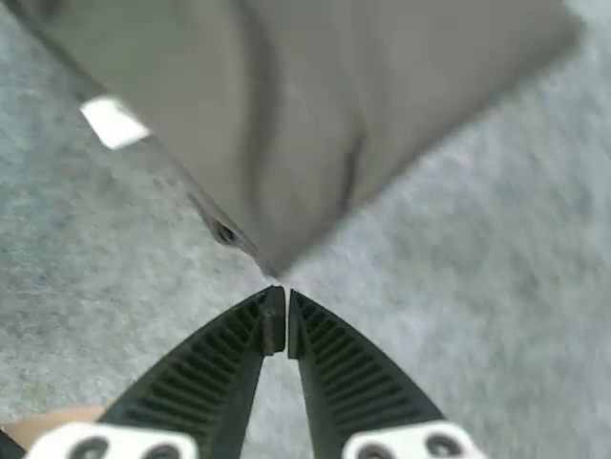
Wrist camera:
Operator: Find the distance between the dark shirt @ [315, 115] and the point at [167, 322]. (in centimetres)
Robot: About 11.9 centimetres
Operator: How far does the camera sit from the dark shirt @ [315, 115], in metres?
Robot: About 0.181 metres
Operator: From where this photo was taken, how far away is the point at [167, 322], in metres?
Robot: About 0.206 metres
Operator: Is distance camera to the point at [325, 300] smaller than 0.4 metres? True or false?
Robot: True
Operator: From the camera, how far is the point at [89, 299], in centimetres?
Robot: About 20.0 centimetres
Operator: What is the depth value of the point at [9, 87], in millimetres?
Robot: About 175 millimetres
